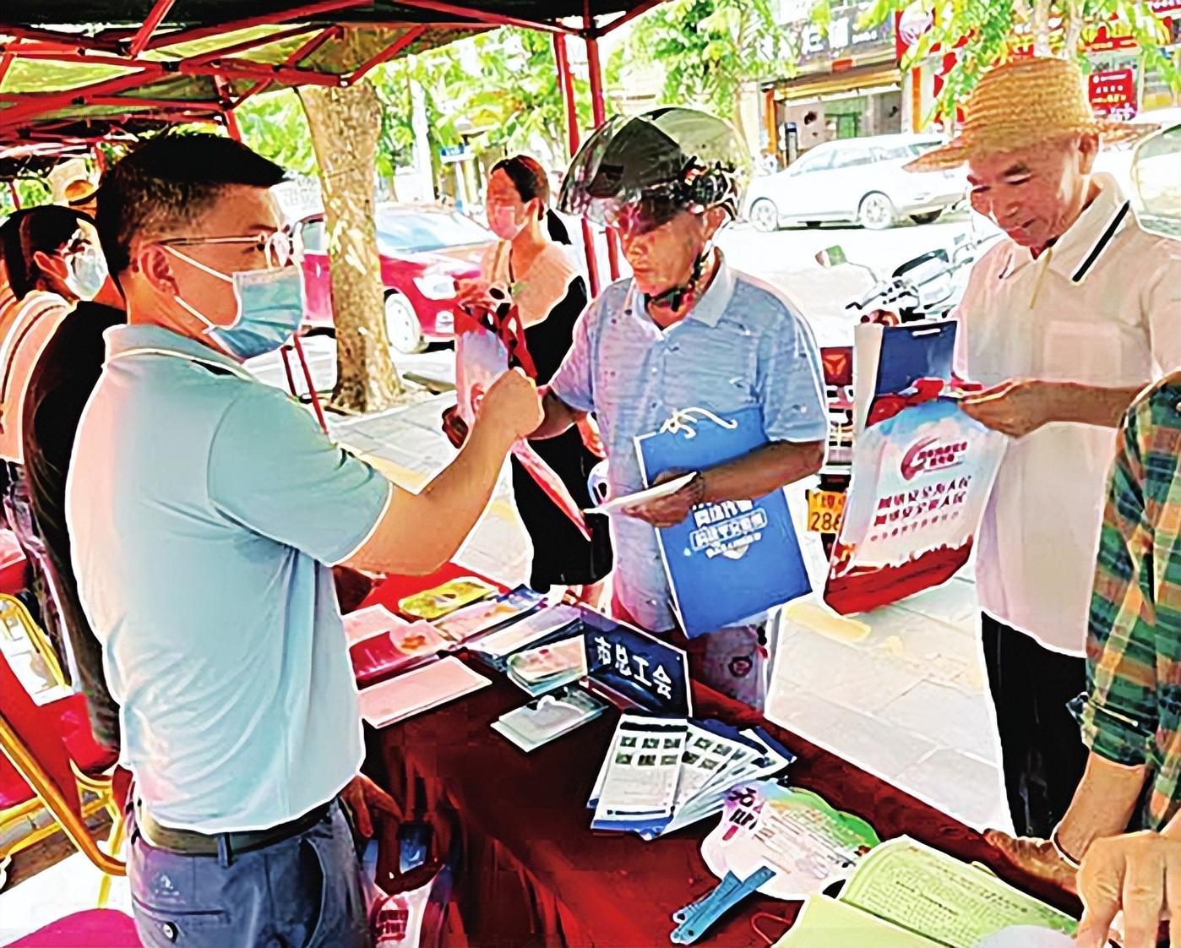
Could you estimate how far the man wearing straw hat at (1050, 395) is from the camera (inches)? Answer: About 98.6 inches.
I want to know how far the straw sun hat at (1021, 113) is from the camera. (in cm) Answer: Depth: 248.0 centimetres.
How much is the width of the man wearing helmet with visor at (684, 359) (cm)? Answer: I'd estimate 45.3 centimetres.
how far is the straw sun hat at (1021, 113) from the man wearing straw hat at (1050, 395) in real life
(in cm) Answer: Close to 43.6 centimetres.
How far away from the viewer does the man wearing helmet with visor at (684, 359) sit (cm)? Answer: About 278.5 centimetres.
